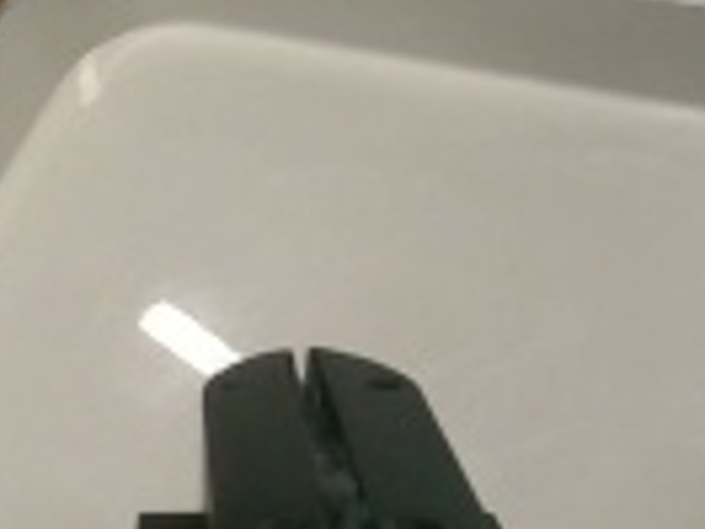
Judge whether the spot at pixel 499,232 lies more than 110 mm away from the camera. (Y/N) Y
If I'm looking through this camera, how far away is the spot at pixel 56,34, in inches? 8.8 in or so.
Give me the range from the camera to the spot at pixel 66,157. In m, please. 0.215 m or so.
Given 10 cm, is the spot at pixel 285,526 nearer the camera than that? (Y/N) Y
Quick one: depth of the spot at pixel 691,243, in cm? Approximately 18.7 cm.
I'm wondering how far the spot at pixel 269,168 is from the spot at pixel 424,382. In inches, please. They're about 2.0 in apart.
